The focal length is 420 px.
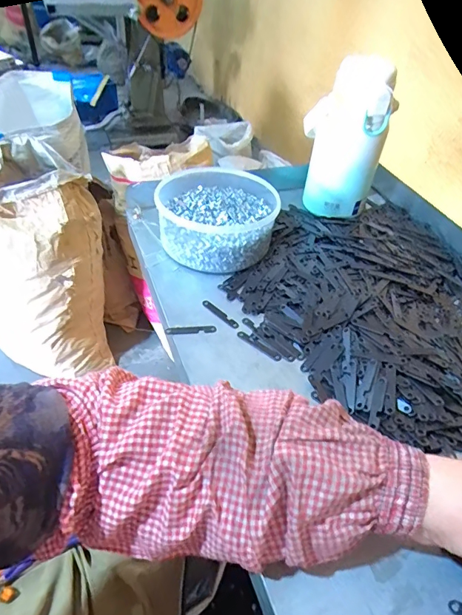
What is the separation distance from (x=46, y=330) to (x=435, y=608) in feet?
3.895

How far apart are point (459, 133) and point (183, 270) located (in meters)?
1.294

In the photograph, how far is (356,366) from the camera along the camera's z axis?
0.391 m

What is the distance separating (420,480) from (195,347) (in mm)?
234

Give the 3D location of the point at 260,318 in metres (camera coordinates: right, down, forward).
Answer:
(0.031, 0.012, 0.449)

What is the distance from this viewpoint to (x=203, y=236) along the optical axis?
1.624 feet

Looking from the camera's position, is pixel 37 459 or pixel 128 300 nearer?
pixel 37 459

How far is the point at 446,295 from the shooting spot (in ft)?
1.616

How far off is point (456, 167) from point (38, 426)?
5.150 feet

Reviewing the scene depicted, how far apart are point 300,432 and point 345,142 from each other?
1.386 ft

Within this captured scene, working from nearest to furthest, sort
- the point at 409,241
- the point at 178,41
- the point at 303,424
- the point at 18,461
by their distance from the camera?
1. the point at 18,461
2. the point at 303,424
3. the point at 409,241
4. the point at 178,41

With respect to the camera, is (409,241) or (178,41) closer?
(409,241)

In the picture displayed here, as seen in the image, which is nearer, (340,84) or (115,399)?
(115,399)

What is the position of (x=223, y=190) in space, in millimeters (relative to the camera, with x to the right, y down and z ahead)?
(-9, -156, 559)

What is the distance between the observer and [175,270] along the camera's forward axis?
51.1cm

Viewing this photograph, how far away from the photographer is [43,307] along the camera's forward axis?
1198 mm

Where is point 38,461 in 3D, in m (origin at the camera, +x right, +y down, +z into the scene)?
(-0.108, 0.086, 0.235)

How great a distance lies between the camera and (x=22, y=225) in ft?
3.575

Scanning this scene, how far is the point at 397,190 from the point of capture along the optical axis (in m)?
0.636

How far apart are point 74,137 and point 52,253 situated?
476 millimetres

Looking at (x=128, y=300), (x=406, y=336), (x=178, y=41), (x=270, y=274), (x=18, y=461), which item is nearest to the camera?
(x=18, y=461)

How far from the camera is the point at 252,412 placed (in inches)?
11.21

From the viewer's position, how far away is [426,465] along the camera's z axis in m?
0.256
